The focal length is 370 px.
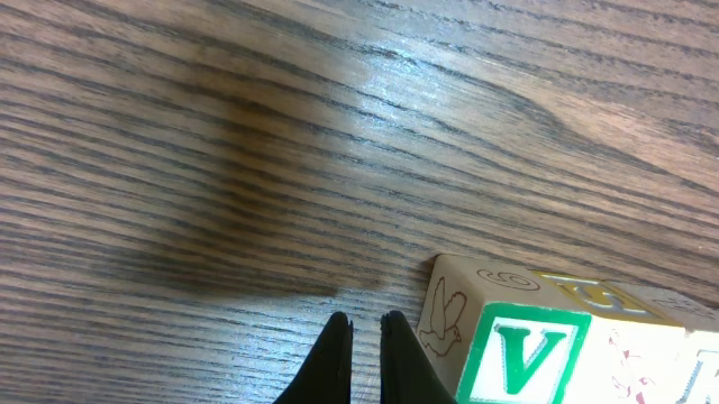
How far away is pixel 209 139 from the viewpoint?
94mm

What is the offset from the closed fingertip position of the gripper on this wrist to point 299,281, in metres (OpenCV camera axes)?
(-0.017, -0.011, 0.011)

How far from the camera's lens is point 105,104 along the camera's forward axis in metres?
0.088

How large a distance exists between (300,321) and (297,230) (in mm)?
28

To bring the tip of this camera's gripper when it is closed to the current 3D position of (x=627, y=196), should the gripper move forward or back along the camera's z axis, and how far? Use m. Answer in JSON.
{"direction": "forward", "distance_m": 0.021}

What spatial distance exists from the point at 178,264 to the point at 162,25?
0.061 metres

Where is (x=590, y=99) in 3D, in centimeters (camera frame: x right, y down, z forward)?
(6.8, -3.1, 10.7)

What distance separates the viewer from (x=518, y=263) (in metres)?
0.116

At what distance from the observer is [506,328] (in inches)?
3.31

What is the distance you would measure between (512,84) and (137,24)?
0.098 meters

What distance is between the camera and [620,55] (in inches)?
4.13

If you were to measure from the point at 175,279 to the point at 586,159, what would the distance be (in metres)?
0.126

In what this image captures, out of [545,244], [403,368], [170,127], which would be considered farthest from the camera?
[545,244]

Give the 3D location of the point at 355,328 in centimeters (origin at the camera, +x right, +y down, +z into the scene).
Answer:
(-0.2, 3.9, 11.2)

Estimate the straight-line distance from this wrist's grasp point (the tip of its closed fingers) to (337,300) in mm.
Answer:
16

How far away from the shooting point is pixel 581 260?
0.119m

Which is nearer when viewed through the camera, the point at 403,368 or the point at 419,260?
the point at 403,368

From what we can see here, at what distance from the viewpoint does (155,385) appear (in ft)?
0.349

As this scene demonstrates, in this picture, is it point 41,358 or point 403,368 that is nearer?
point 403,368

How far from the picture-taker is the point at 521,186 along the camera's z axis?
110 mm

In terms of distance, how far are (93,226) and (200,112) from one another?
41mm

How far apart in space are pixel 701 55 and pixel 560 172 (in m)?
0.054

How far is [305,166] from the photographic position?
9.9cm

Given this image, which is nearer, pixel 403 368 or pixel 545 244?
pixel 403 368

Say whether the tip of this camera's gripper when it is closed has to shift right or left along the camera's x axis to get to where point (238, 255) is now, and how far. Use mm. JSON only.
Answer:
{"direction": "left", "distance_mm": 33}

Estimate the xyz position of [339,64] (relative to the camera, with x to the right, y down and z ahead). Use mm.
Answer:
(-5, -36, 94)

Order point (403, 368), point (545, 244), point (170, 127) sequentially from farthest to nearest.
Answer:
point (545, 244)
point (170, 127)
point (403, 368)
